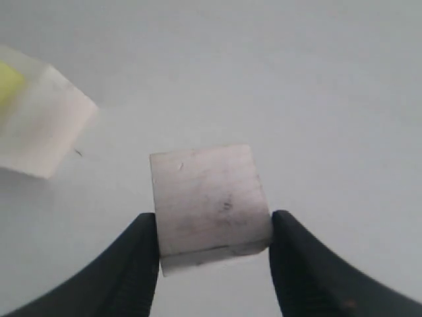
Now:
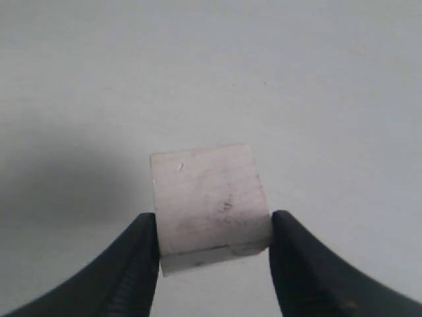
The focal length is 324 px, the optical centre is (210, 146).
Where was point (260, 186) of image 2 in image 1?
moved
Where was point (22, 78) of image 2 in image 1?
[130, 127]
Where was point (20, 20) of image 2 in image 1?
[128, 76]
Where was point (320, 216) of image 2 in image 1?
hidden
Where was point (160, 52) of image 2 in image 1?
[232, 109]
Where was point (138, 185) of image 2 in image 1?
hidden
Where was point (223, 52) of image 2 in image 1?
[283, 111]
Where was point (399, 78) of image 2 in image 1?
out of view
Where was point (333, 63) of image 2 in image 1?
[383, 128]
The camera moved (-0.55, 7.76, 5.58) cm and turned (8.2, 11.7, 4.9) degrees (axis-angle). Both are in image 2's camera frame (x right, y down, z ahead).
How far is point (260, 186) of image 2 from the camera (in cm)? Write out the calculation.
Match in image 1: it moved, so can't triangulate
Depth by eye ≈ 11.9 cm
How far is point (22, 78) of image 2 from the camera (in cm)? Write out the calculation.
Match in image 1: (130, 127)
Lens distortion: small
Corrected for the turn = (130, 127) rotated by (-8.2, -11.7, -4.9) degrees = (55, 184)
Parallax in y = 184 - 78 = 106 px
Pixels from centre = 184 - 146 = 38 px
Depth = (focal length × move down - pixels from centre × move ahead) / parallax = (324 × 7.76 - 38 × 5.58) / 106 = (2514.24 - 212.04) / 106 = 2302.2 / 106 = 21.7 cm
